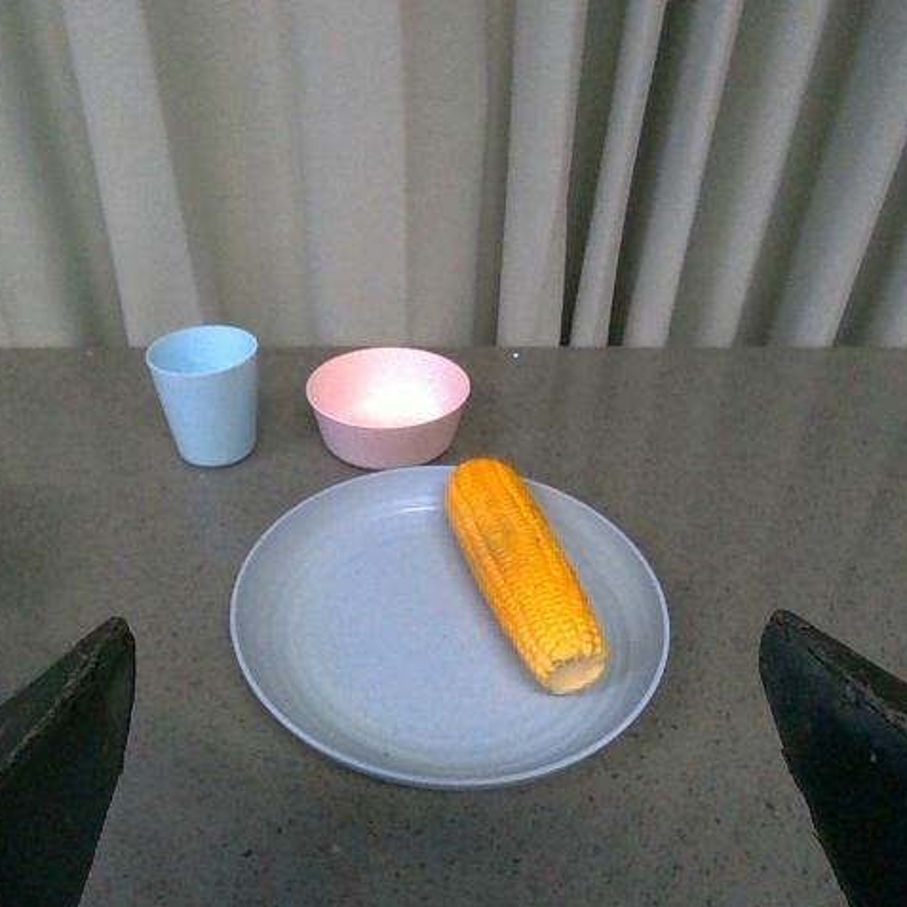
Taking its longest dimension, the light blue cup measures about 10.4 centimeters.
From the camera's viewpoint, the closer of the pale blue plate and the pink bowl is the pale blue plate.
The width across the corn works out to 4.8 centimeters.
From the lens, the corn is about 38.4 centimeters away.
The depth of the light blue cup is 50.6 centimeters.
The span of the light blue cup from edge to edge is 6.7 centimeters.
